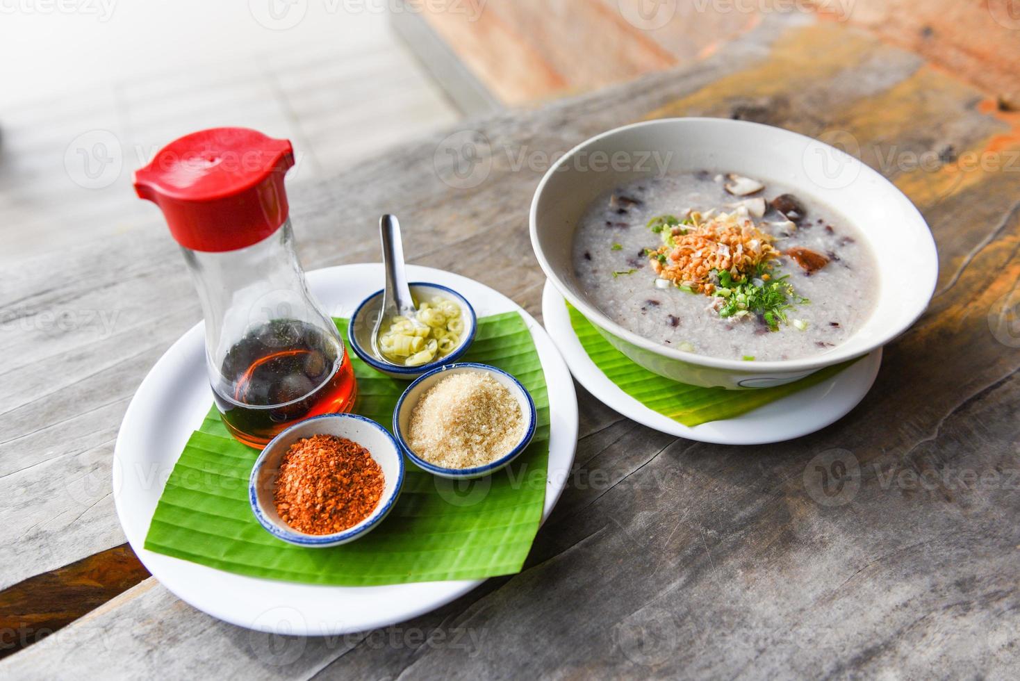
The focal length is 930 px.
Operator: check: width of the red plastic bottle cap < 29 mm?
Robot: no
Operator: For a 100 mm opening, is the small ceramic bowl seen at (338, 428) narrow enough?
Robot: yes
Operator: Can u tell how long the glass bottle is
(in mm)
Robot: 140
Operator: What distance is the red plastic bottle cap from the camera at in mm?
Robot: 359
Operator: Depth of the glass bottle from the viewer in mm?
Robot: 423
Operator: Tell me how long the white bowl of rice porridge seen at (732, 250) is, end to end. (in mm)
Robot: 228
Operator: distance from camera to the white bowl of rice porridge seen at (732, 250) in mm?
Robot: 507
